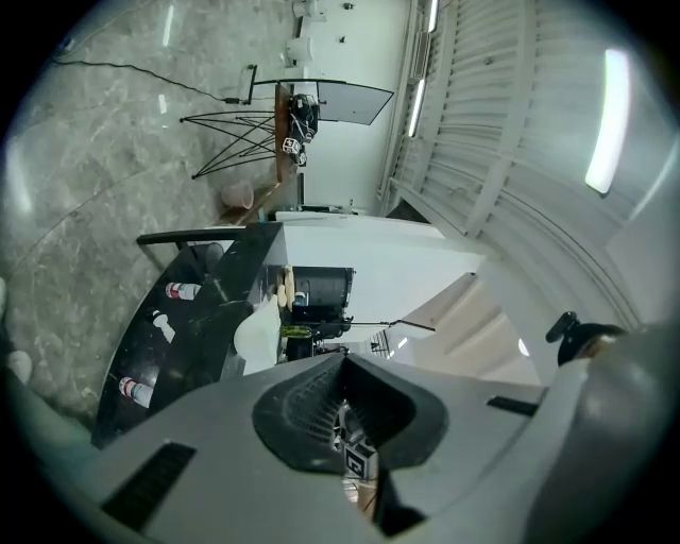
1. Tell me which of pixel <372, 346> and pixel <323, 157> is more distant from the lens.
pixel <372, 346>
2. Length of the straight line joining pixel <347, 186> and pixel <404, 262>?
around 12.7 feet
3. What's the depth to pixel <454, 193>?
around 6.8 feet
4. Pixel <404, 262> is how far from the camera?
around 4.4 feet
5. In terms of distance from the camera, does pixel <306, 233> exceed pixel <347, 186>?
no
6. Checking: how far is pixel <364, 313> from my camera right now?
around 10.1 feet
